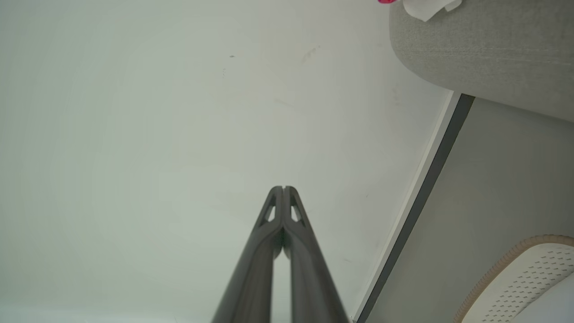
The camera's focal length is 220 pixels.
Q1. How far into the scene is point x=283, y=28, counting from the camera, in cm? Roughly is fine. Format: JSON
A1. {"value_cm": 44}

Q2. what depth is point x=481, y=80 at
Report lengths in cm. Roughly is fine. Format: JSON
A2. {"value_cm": 21}

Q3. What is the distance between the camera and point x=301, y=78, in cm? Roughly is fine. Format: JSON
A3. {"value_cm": 49}

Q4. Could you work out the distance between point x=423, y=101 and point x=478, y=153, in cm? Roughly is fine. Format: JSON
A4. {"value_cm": 18}

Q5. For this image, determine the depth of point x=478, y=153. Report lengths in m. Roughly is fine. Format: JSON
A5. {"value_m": 0.50}

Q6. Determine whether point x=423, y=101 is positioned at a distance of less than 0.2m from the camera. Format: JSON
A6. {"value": false}

